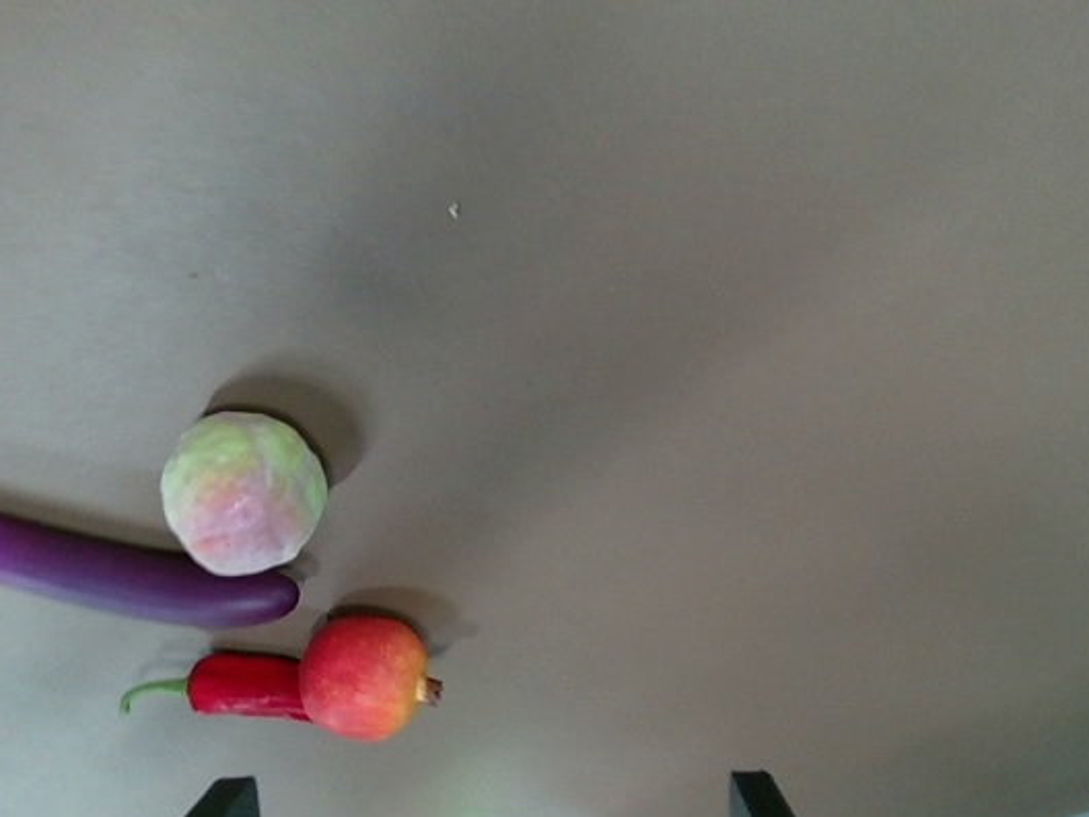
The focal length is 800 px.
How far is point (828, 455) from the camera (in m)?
0.414
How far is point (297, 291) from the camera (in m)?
0.351
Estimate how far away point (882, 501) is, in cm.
43.7
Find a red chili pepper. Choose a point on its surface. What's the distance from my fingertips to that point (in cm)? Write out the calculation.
Where the fingertips would meet: at (496, 787), depth ≈ 16.4 cm
Red chili pepper: at (235, 684), depth ≈ 53.0 cm
Forward = object depth - fingertip depth = 53.0 - 16.4 = 36.6 cm
Right of the fingertips ≈ -19.8 cm
Down from the fingertips ≈ 6.5 cm
Total distance = sqrt(forward^2 + right^2 + down^2) = sqrt(36.6^2 + (-19.8)^2 + 6.5^2) = 42.1 cm
